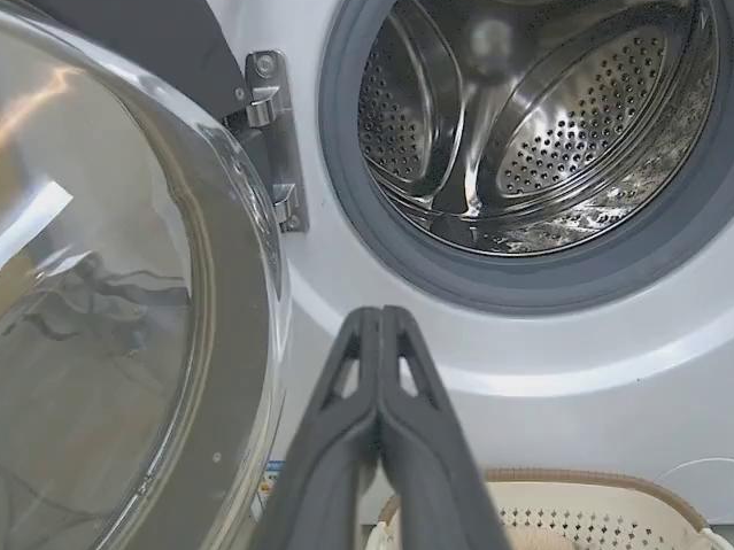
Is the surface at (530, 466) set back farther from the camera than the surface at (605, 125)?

No

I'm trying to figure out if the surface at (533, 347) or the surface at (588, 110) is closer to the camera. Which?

surface at (533, 347)

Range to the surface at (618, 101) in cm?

64.2

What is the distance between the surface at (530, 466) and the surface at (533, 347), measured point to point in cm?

14.2

